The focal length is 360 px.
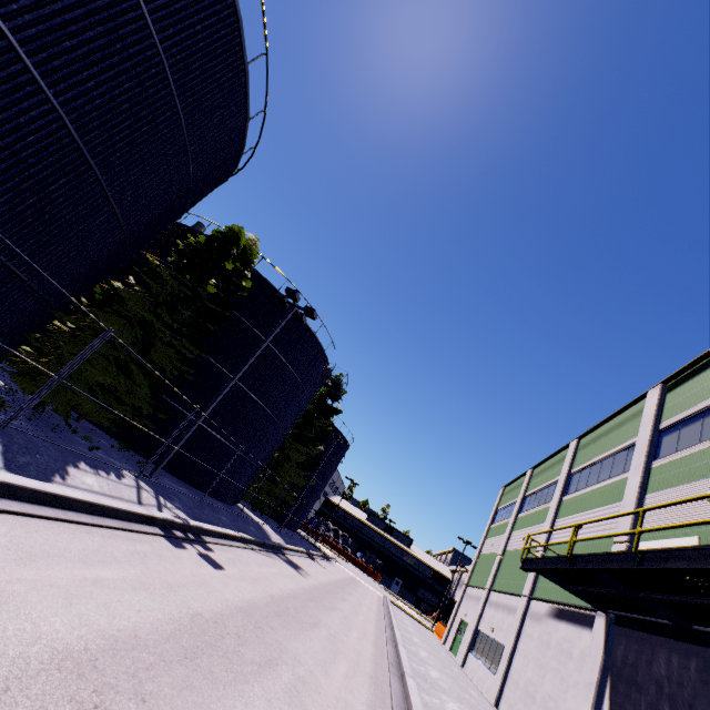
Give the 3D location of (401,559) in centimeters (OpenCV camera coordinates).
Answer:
(926, 4119, 7144)

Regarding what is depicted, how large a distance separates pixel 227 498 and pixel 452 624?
76.5 feet

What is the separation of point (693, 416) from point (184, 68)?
20587 mm

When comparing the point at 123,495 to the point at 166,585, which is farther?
the point at 123,495

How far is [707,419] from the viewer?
12555mm

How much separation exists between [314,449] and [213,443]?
1789cm

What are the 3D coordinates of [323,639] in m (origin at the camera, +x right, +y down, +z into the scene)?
(-0.86, 7.72, 9.63)

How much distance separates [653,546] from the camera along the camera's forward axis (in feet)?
38.9

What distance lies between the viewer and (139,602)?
5.26 m

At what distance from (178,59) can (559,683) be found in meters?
24.1

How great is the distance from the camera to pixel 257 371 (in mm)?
22406

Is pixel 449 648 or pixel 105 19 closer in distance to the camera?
pixel 105 19

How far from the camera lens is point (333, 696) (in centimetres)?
666

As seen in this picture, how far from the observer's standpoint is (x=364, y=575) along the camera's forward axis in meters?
60.4

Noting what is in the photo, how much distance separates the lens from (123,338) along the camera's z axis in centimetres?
1267

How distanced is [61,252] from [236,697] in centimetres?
1132

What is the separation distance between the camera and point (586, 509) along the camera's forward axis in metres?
17.7

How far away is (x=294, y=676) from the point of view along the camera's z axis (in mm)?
6371

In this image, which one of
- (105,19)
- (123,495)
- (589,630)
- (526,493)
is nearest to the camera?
(105,19)

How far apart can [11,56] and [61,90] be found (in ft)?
3.01

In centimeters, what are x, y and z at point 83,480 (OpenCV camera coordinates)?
(-713, 331, 933)

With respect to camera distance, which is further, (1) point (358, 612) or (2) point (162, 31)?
(1) point (358, 612)

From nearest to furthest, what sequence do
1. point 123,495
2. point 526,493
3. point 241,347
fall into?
point 123,495 < point 241,347 < point 526,493
